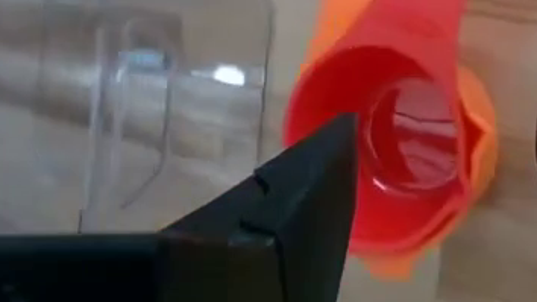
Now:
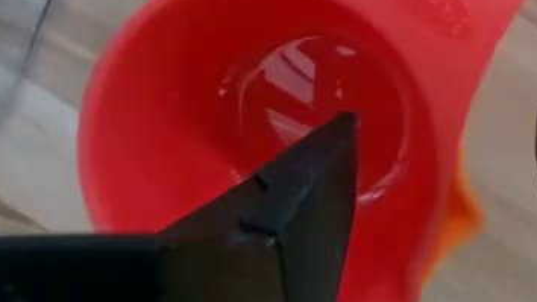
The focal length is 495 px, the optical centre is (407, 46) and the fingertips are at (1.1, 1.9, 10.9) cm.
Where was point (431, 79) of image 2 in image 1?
[434, 64]
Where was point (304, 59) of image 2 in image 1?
[403, 102]
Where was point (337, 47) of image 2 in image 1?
[410, 82]
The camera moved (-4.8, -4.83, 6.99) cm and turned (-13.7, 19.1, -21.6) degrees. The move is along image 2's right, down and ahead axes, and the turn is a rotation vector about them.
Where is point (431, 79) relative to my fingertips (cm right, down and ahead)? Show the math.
Same point in image 1: (434, 64)
Lens distortion: small
With the camera's turn undone = (434, 64) rotated by (13.7, -19.1, 21.6) degrees = (282, -79)
Disparity in y = -79 − 79 = -158 px
Pixels from centre = -79 − 46 = -125 px
Depth = (focal length × move down − pixels from centre × move ahead) ÷ disparity = (495 × (-4.83) − (-125) × 6.99) ÷ (-158) = (-2390.85 − (-873.75)) ÷ (-158) = -1517.1 ÷ (-158) = 9.6 cm
Right of the camera = (x − centre x) × depth ÷ focal length = (431 − 407) × 9.6 ÷ 495 = 0.5 cm
Down from the camera = (y − centre y) × depth ÷ focal length = (79 − 46) × 9.6 ÷ 495 = 0.6 cm
From the fingertips = (right, down, depth) − fingertips = (0.5, 0.6, 9.6) − (1.1, 1.9, 10.9) = (-0.6, -1.3, -1.3) cm
Is that point where the fingertips would close? maybe
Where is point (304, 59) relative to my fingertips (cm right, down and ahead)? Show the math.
Same point in image 1: (403, 102)
Lens distortion: small
With the camera's turn undone = (403, 102) rotated by (13.7, -19.1, 21.6) degrees = (235, -54)
Disparity in y = -54 − 59 = -113 px
Pixels from centre = -54 − 46 = -100 px
Depth = (focal length × move down − pixels from centre × move ahead) ÷ disparity = (495 × (-4.83) − (-100) × 6.99) ÷ (-113) = (-2390.85 − (-699)) ÷ (-113) = -1691.85 ÷ (-113) = 15.0 cm
Right of the camera = (x − centre x) × depth ÷ focal length = (304 − 407) × 15.0 ÷ 495 = -3.1 cm
Down from the camera = (y − centre y) × depth ÷ focal length = (59 − 46) × 15.0 ÷ 495 = 0.4 cm
From the fingertips = (right, down, depth) − fingertips = (-3.1, 0.4, 15.0) − (1.1, 1.9, 10.9) = (-4.2, -1.5, 4.1) cm
Is that point where the fingertips would close? no
